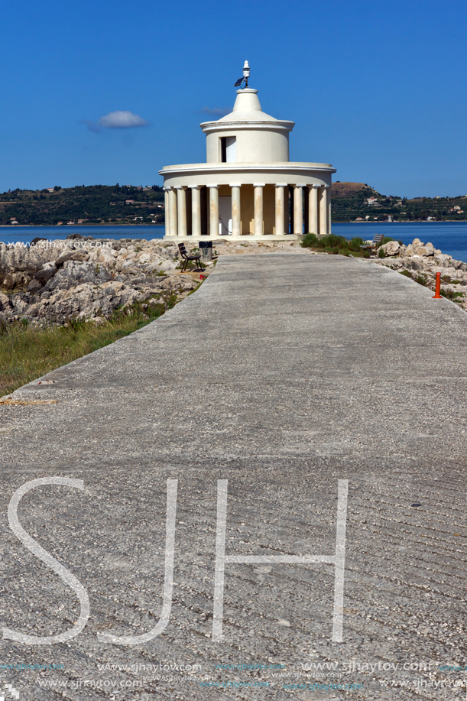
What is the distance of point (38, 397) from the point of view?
650cm

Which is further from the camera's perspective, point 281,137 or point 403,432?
point 281,137

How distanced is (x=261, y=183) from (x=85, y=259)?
12.5 meters

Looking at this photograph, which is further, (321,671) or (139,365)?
(139,365)

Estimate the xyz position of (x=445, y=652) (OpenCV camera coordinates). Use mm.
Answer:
(794, 1132, 2670)

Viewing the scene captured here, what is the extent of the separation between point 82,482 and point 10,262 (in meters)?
19.6

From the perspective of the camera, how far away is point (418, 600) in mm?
3000

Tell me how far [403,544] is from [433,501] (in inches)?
24.1

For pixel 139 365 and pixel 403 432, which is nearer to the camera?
pixel 403 432

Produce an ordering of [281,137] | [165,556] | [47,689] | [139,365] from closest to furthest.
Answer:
[47,689] → [165,556] → [139,365] → [281,137]

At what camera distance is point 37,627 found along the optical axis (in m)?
2.84

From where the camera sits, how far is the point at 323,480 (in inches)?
170

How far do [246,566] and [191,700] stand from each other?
87 centimetres

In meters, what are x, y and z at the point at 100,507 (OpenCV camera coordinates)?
(-0.74, 0.87, 3.97)

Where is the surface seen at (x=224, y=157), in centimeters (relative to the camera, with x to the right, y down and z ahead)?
(-45, -953, 3525)

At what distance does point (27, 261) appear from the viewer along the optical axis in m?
22.9

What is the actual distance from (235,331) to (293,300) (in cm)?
339

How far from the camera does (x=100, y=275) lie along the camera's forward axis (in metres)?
19.6

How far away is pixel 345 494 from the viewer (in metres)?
4.11

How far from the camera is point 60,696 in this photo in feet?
8.21

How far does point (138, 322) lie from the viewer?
43.3 ft

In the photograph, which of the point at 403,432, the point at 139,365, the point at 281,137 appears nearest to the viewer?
the point at 403,432

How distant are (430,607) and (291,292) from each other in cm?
1180
